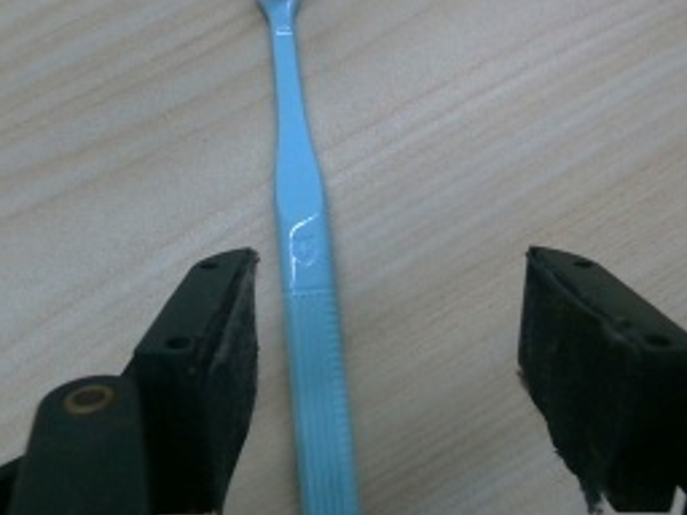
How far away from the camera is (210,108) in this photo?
14.8 centimetres

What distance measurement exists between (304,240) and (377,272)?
0.020m

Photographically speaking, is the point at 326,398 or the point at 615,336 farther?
the point at 326,398

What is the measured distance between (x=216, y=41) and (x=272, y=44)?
0.015 metres

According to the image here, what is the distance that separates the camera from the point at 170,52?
0.150 metres

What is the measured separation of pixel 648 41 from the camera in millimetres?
155

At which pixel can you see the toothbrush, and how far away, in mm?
(296, 197), 141 mm

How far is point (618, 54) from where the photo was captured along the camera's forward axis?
6.08 inches

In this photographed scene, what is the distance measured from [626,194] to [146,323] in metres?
0.125

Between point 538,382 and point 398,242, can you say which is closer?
point 538,382

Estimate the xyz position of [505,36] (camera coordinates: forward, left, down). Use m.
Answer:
(0.154, -0.043, -0.059)

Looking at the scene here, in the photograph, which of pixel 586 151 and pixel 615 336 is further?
pixel 586 151

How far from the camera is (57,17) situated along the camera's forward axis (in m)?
0.150

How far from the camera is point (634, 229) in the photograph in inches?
5.82

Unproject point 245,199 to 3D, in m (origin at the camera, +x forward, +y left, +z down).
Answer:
(0.145, 0.024, -0.014)

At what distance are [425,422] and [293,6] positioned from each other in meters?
0.110

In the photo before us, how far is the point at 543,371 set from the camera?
0.304 ft

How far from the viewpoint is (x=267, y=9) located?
5.88 inches
